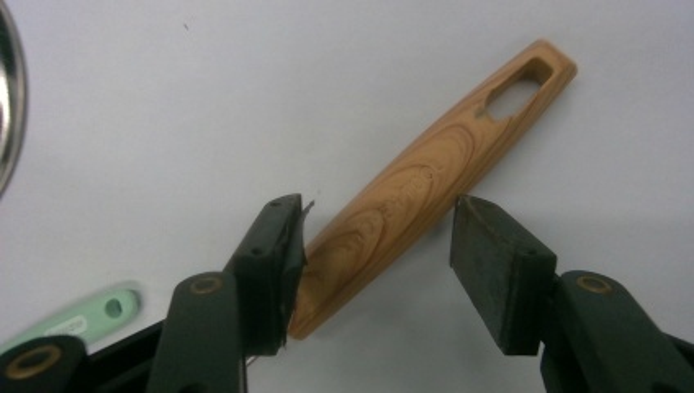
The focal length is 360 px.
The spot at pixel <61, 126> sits 6 in from the camera.
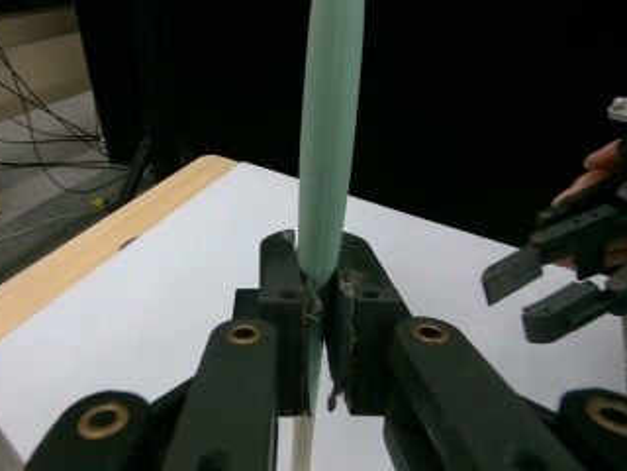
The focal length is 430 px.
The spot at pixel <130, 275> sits 17 in from the camera.
